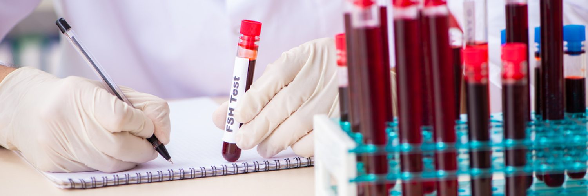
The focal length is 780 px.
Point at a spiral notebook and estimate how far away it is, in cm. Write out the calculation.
Position in the image: (184, 155)
Edge pixels: (43, 173), (311, 159)
Span in the image = √((311 − 43)² + (173 − 159)²) = 268 px
Real span ≈ 21.2 cm
Distance = focal length × real span / span in the image = 780 × 21.2 / 268 = 61.7 cm
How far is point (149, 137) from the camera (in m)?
0.617
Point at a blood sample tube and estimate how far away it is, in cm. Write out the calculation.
Position in the image: (537, 89)
Edge pixels: (537, 27), (539, 180)
Span in the image = √((539 − 537)² + (180 − 27)²) = 153 px
Real span ≈ 9.7 cm
Distance = focal length × real span / span in the image = 780 × 9.7 / 153 = 49.5 cm
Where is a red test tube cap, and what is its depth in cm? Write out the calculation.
Position in the image: (514, 60)
Edge pixels: (512, 78), (515, 43)
Span in the image = √((515 − 512)² + (78 − 43)²) = 35 px
Real span ≈ 2.0 cm
Distance = focal length × real span / span in the image = 780 × 2.0 / 35 = 44.6 cm
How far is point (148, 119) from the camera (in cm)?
61.0
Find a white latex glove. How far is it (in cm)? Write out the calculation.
Position in the image: (288, 100)
Edge pixels: (243, 149), (334, 42)
Span in the image = √((334 − 243)² + (149 − 42)²) = 140 px
Real span ≈ 11.1 cm
Distance = focal length × real span / span in the image = 780 × 11.1 / 140 = 61.8 cm
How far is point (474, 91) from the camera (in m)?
0.442
